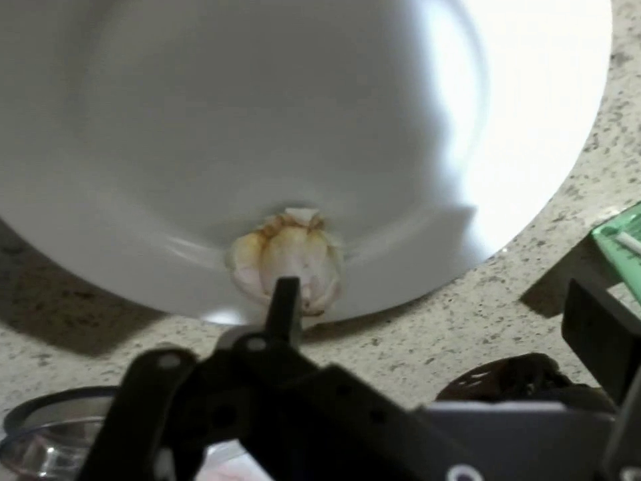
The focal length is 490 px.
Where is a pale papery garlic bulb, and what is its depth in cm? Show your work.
Location: (290, 254)
Opposite edges: (261, 224), (322, 313)
Span in the image = sqrt((322 - 261)**2 + (313 - 224)**2) = 108 px
Actual span ~ 4.8 cm
Depth = focal length * actual span / span in the image = 490 * 4.8 / 108 = 21.8 cm
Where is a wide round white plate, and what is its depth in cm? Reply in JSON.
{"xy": [282, 121], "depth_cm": 18.1}
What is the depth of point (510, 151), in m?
0.197
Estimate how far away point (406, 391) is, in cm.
39.0
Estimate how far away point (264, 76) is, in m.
0.167
